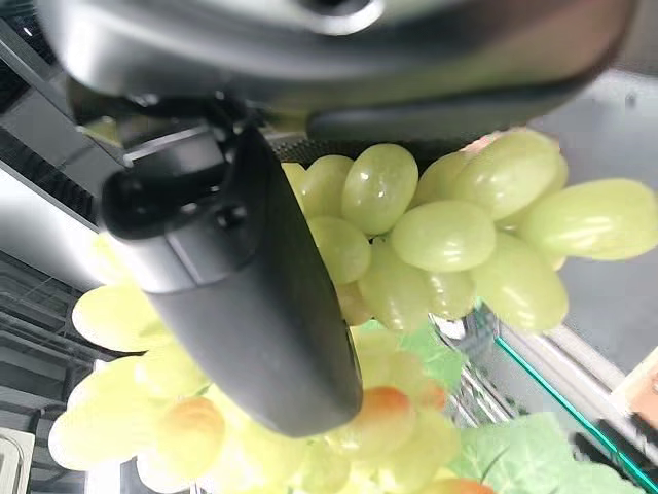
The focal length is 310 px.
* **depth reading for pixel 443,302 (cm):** 10.3
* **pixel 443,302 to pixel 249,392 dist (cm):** 6.6
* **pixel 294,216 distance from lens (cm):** 7.0
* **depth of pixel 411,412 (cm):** 11.4
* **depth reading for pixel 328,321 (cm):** 8.2
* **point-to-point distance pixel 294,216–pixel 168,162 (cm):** 2.7
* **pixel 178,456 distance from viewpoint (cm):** 9.5
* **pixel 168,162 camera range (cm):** 5.7
